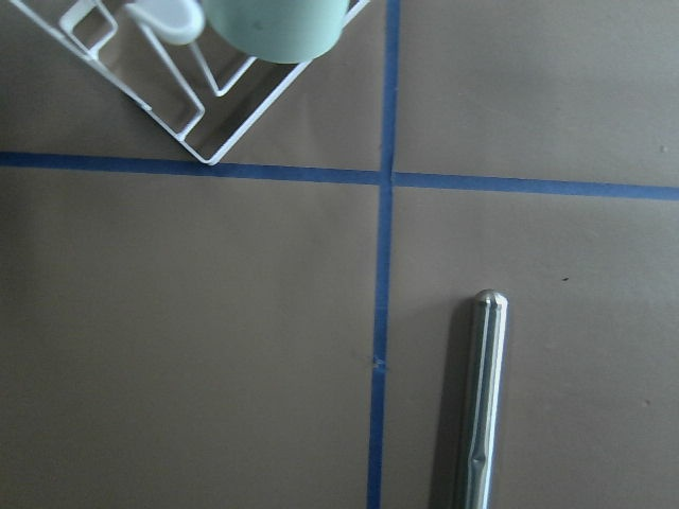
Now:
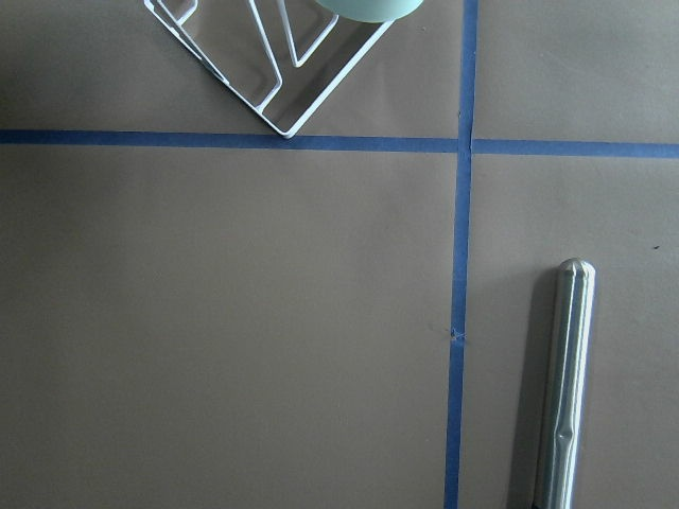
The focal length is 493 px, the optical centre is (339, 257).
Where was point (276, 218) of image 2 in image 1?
[197, 246]
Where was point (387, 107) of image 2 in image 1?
[311, 138]
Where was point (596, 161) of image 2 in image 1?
[510, 196]
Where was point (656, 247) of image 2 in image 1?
[565, 279]
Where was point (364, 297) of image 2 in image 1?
[286, 326]
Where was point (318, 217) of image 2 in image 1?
[241, 246]
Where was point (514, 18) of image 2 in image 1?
[433, 57]
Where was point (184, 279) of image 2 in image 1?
[100, 307]
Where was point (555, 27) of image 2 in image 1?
[472, 67]
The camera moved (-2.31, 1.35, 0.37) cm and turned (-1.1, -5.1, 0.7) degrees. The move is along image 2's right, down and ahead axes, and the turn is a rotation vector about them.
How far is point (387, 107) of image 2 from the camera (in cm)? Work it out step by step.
Same point in image 1: (311, 138)
Lens distortion: small
Without the rotation = (311, 138) rotated by (1.1, 5.1, -0.7) degrees = (353, 128)
Shift in x = 353 - 387 = -34 px
Pixels from centre = 353 - 339 = 14 px
Depth = (focal length × move right - pixels from centre × move ahead) / shift = (493 × (-2.31) - 14 × 0.37) / (-34) = (-1138.83 - 5.18) / (-34) = -1144.01 / (-34) = 33.6 cm
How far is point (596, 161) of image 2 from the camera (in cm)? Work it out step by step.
Same point in image 1: (510, 196)
Lens distortion: small
Without the rotation = (510, 196) rotated by (1.1, 5.1, -0.7) degrees = (561, 182)
Shift in x = 561 - 596 = -35 px
Pixels from centre = 561 - 339 = 222 px
Depth = (focal length × move right - pixels from centre × move ahead) / shift = (493 × (-2.31) - 222 × 0.37) / (-35) = (-1138.83 - 82.14) / (-35) = -1220.97 / (-35) = 34.9 cm
